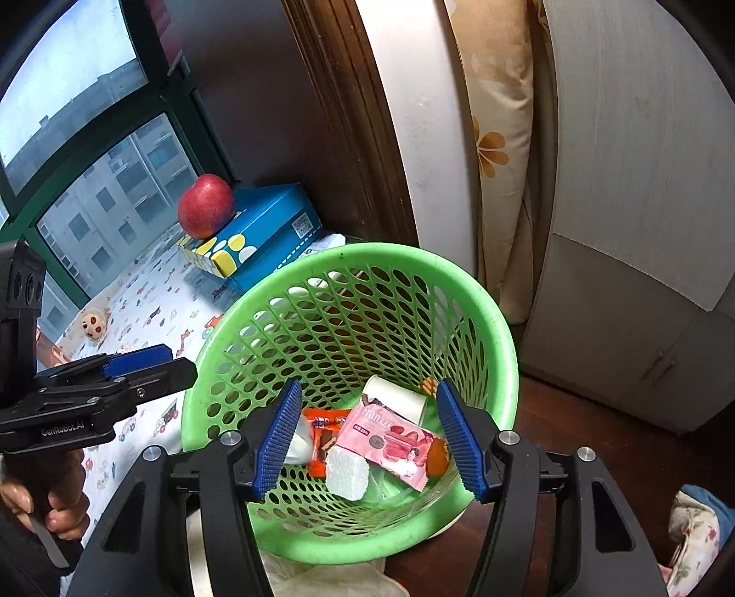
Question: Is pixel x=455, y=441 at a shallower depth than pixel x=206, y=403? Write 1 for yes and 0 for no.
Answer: 1

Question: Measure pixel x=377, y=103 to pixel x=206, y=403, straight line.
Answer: 36.3 cm

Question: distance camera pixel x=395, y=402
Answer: 35.2 cm

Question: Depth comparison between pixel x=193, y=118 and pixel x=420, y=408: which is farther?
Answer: Pixel x=193, y=118

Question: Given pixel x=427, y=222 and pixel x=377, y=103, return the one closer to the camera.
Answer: Pixel x=377, y=103

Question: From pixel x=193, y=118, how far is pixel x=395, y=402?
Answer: 97.4 cm

